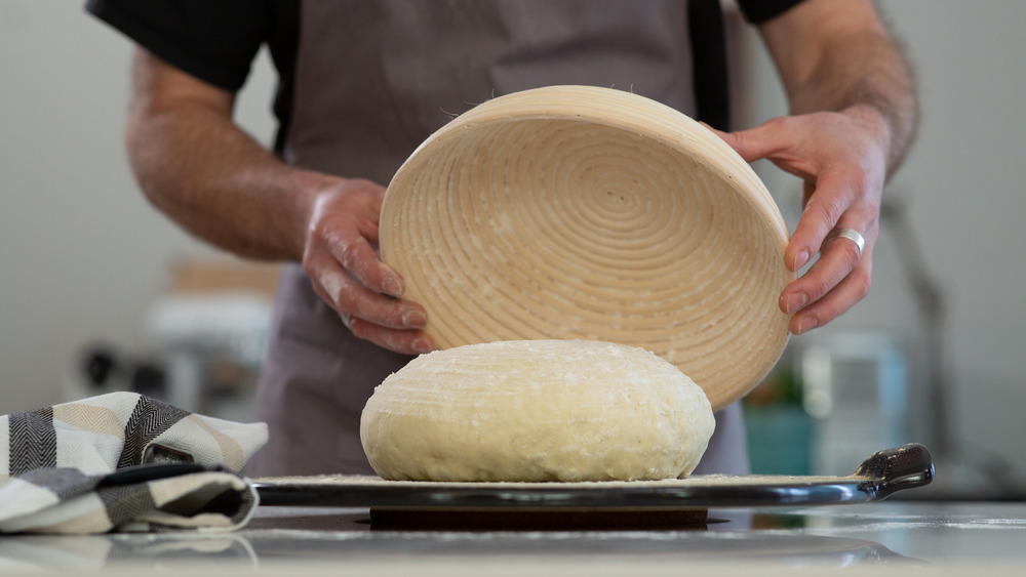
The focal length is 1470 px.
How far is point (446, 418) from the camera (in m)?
0.857
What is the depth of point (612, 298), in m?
1.067
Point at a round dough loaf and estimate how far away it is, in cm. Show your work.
Pixel: (536, 414)
Edge pixels: (363, 417), (711, 411)
Apparent span = √((711 - 363)² + (417 - 411)²) = 348 px
Actual span ≈ 20.3 cm
Distance = focal length × actual span / apparent span = 1470 × 20.3 / 348 = 85.8 cm
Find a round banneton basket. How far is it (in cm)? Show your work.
Pixel: (593, 234)
Edge pixels: (390, 184), (784, 283)
Apparent span = √((784 - 390)² + (283 - 184)²) = 406 px
Actual span ≈ 28.7 cm
Distance = focal length × actual span / apparent span = 1470 × 28.7 / 406 = 103.9 cm
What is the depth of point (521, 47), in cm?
127.2
